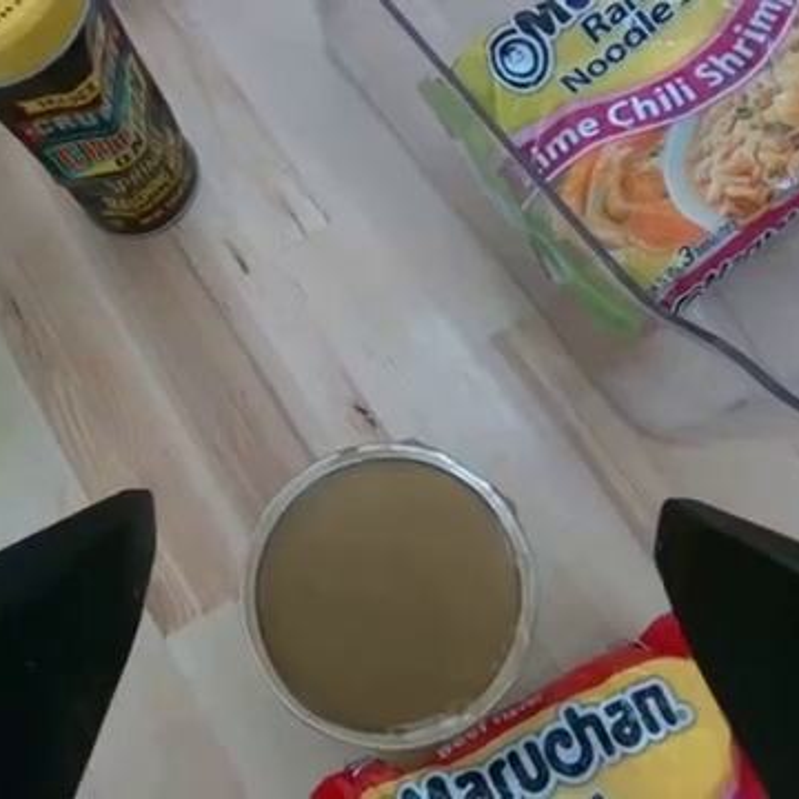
Operator: If I poke the right side of the red Maruchan noodle packet at pixel <567, 744>, as seen in the image, does it move closer to the tan lid at pixel <389, 589>?
Robot: yes
Operator: If your gaze crosses the photo side to side and lands on the red Maruchan noodle packet at pixel <567, 744> later than the tan lid at pixel <389, 589>, which edge is it heading toward, right or left?
Robot: right
Operator: If a level laser beam moves downward across the image from its top, which of the tan lid at pixel <389, 589> or the red Maruchan noodle packet at pixel <567, 744> does it cross first?
Robot: the tan lid
